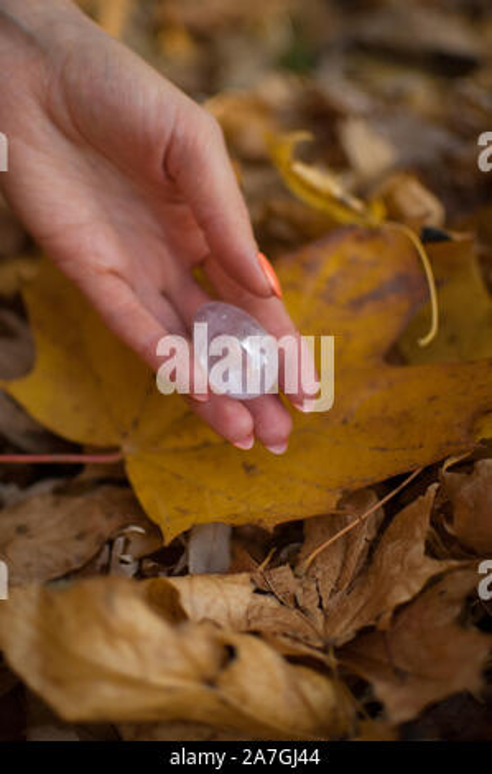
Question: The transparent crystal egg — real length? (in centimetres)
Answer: About 3.5 cm.

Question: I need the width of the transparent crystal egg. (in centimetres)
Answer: 2.3 cm

